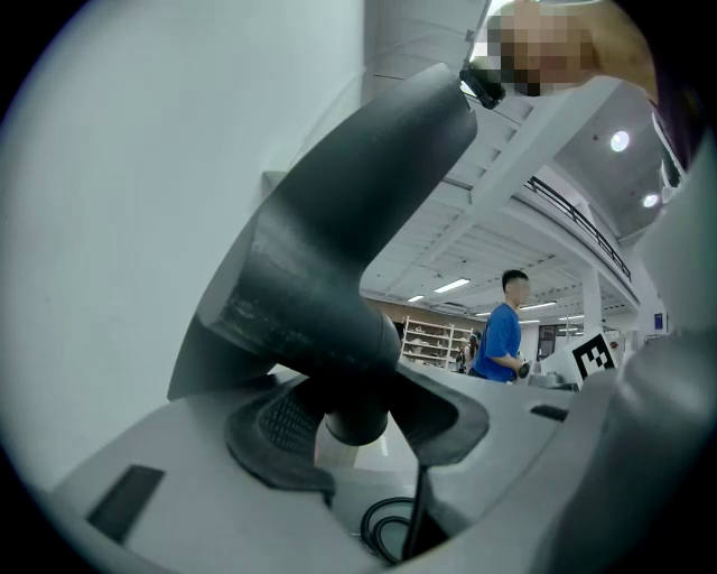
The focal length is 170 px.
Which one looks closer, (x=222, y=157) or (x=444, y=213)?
(x=222, y=157)

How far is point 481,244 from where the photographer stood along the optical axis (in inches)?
87.09

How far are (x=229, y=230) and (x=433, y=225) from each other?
2.417 meters

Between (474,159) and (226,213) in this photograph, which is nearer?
(226,213)

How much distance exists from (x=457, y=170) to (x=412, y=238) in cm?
136.7

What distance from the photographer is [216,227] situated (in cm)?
16.8

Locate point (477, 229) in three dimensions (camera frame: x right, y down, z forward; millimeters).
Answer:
(1582, -720, 1923)

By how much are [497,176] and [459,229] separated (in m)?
0.817

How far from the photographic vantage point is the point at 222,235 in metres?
0.181

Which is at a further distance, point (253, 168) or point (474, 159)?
point (474, 159)

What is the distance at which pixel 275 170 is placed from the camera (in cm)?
21.9

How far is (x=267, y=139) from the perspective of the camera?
19.5 cm

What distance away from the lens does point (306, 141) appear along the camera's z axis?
30.6 cm

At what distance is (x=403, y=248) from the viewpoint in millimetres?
2962

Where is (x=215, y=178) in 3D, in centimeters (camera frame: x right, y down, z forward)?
(-16.4, -12.0, 14.1)

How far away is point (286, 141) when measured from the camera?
24.2cm

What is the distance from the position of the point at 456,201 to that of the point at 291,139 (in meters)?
1.651

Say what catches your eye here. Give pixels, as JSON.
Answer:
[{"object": "black floor nozzle", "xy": [335, 247]}]
